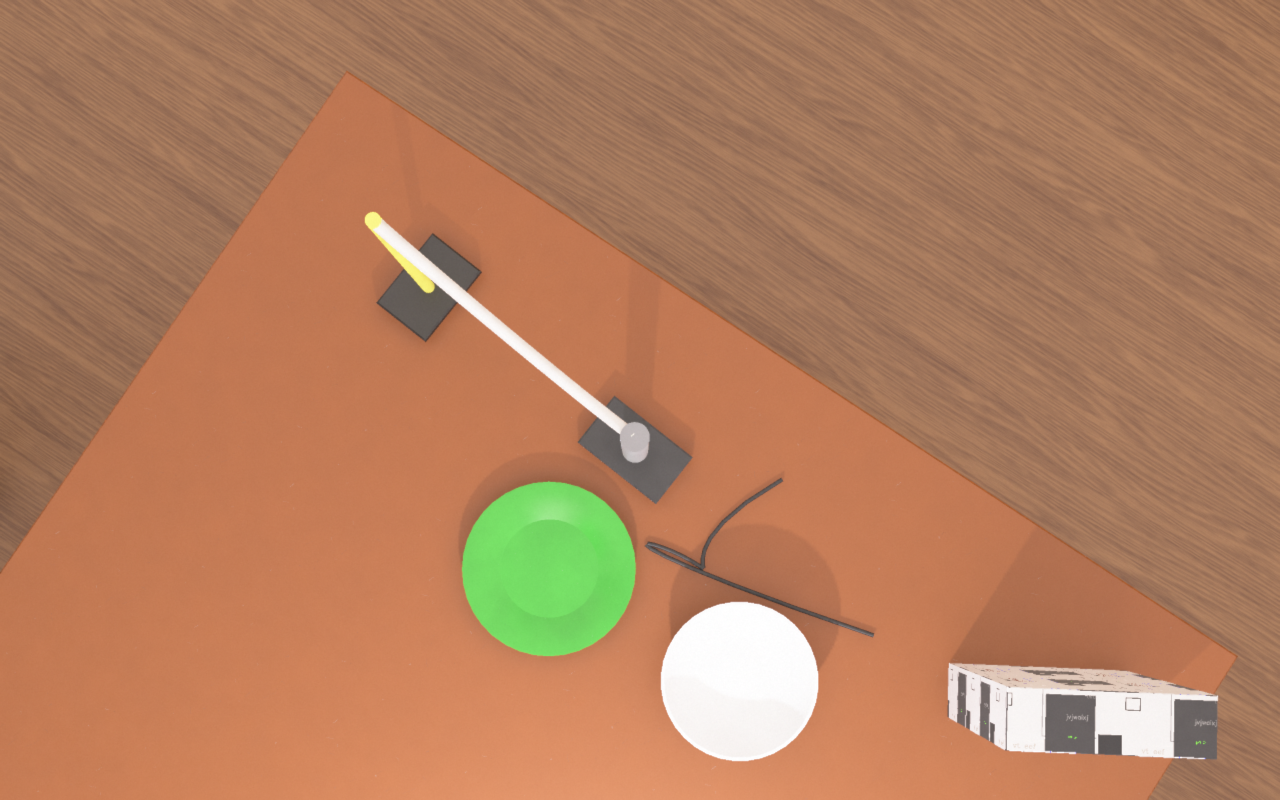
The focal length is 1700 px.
- does the box @ x=1082, y=711 sit closer to the lens than the plate @ x=548, y=568 does
A. No
B. Yes
- B
- What is the depth value of the spot at pixel x=654, y=730?
A. 298 cm
B. 489 cm
C. 111 cm
D. 182 cm
- D
- How far does the spot at pixel x=729, y=514 lie from the point of view of this shot?
A. 40 cm
B. 393 cm
C. 183 cm
D. 86 cm
- C
- Determine whether the spot at pixel x=206, y=479 is positioned farther from the camera than the spot at pixel x=1269, y=760.
A. No
B. Yes
- A
- How much is the distance from the bowl @ x=739, y=681 to the plate @ x=548, y=568?
A. 24 cm
B. 45 cm
- A
